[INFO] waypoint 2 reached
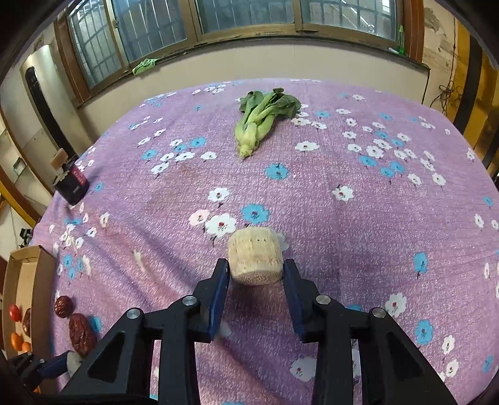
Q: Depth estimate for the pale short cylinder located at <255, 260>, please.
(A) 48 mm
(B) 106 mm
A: B
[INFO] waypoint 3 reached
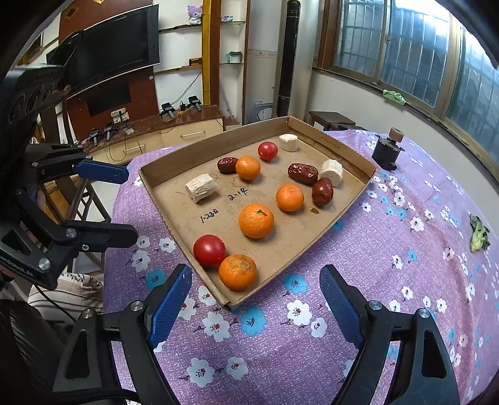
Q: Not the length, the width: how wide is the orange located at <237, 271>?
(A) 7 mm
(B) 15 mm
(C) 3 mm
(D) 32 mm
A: D
